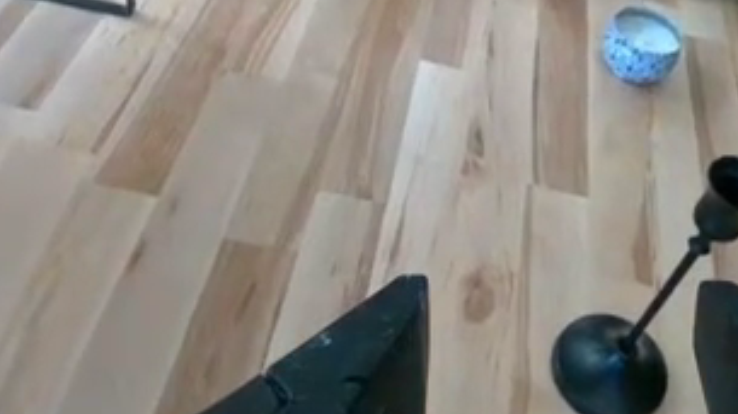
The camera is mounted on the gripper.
Judging from the image, how far is the spot at pixel (419, 69) from the spot at pixel (6, 257)? Report lengths in meters. Round it.
0.30 m
Judging from the image, how far is the spot at pixel (293, 194) from the spot at pixel (37, 66)? Report lengths in meters. Round it.
0.19 m
Judging from the image, how far is the spot at pixel (528, 303) from the spot at pixel (562, 359)? Report lengths in meters. Round it.
0.05 m
Depth reading at the spot at pixel (562, 359)? Report lengths in meters. Round it.
0.44 m
How far from the camera would you say the spot at pixel (293, 194) is? Report lengths in meters. Round it.
0.50 m
Let me know the depth of the spot at pixel (528, 303). Report lengths in meters. Round it.
0.47 m
Estimate how far from the lens the spot at pixel (37, 66) is. Report lengths in meters. Round it.
0.55 m
